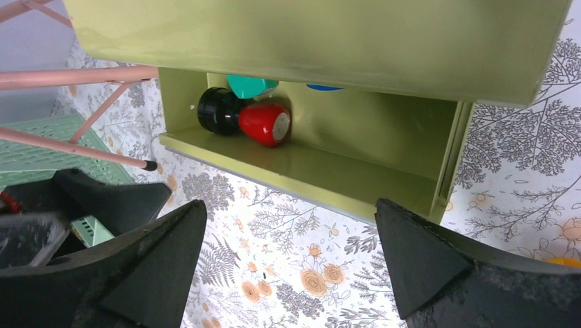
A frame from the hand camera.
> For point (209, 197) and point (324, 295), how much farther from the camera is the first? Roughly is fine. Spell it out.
eight centimetres
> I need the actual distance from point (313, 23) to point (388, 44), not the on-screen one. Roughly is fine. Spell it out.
three centimetres
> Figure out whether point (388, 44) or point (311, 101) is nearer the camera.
point (388, 44)
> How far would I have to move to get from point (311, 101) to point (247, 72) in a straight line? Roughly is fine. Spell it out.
ten centimetres
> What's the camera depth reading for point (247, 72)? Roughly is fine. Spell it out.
fifteen centimetres
